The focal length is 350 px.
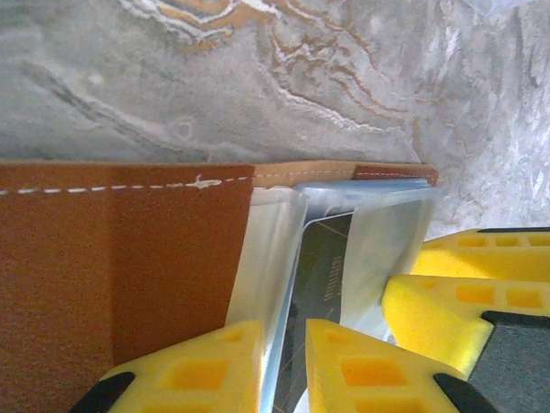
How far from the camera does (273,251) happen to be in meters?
0.09

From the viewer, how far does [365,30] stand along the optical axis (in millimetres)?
88

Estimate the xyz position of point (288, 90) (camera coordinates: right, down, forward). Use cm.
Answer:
(0.3, -2.6, 7.9)

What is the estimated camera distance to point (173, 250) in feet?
0.21

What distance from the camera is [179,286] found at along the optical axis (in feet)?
0.23

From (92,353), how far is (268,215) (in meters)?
0.04

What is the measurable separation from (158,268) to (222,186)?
19 mm

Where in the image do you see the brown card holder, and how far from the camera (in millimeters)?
[123,260], 59 millimeters

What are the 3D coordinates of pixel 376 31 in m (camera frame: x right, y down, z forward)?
(0.026, -0.046, 0.091)

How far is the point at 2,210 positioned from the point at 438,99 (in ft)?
0.43

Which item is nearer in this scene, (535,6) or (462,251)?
(462,251)

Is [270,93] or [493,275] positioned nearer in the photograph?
[270,93]

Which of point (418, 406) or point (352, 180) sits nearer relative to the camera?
point (418, 406)

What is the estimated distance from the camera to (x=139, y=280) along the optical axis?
0.06m

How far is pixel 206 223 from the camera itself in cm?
6.9

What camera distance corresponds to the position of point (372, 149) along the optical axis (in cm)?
11.1

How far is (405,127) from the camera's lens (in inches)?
4.71
